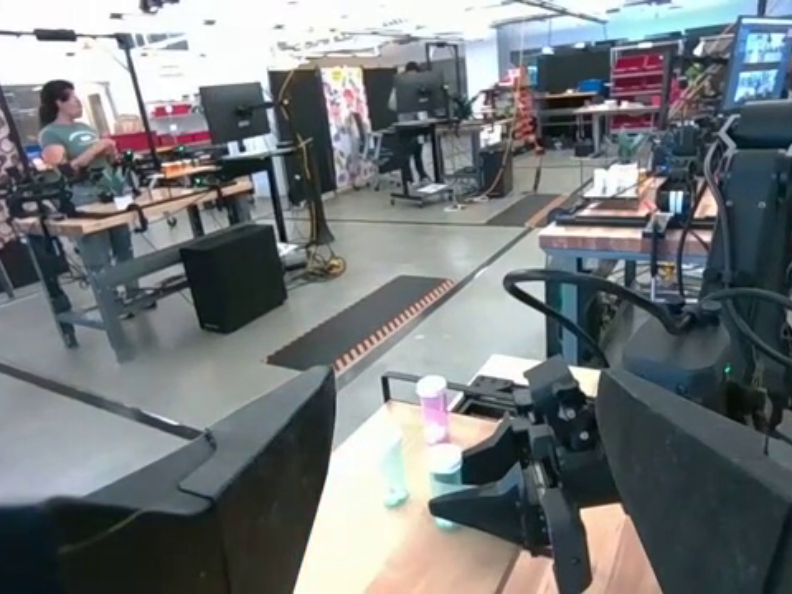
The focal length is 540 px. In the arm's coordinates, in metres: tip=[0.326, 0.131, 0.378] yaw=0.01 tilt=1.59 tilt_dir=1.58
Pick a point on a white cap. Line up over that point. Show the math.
White cap: at (443, 454)
Where the gripper would land: below the image
Offset right in the image ≈ -0.020 m
Offset up in the image ≈ 0.236 m
Image right, in the arm's axes = (cos(yaw), sin(yaw)) = (cos(0.01), sin(0.01)) = (1.000, 0.010)
Image up, in the arm's axes = (-sin(yaw), cos(yaw)) = (-0.010, 1.000)
Move = offset right × image right + offset up × image up = -0.020 × (1.000, 0.010) + 0.236 × (-0.010, 1.000) = (-0.022, 0.236) m
Target = tip + move = (0.326, 0.131) + (-0.022, 0.236) = (0.304, 0.367) m
Length of the move = √((-0.022)² + 0.236²) = 0.237 m
Lined up already (within 0.02 m)? 0.237 ≥ 0.02, so no
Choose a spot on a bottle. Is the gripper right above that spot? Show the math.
Bottle: at (431, 388)
Where the gripper would land: below the image
Offset right in the image ≈ -0.028 m
Offset up in the image ≈ 0.331 m
Image right, in the arm's axes = (cos(yaw), sin(yaw)) = (cos(0.01), sin(0.01)) = (1.000, 0.010)
Image up, in the arm's axes = (-sin(yaw), cos(yaw)) = (-0.010, 1.000)
Move = offset right × image right + offset up × image up = -0.028 × (1.000, 0.010) + 0.331 × (-0.010, 1.000) = (-0.031, 0.331) m
Target = tip + move = (0.326, 0.131) + (-0.031, 0.331) = (0.295, 0.462) m
Length of the move = √((-0.031)² + 0.331²) = 0.332 m
Lined up (within 0.02 m)? 0.332 ≥ 0.02, so no
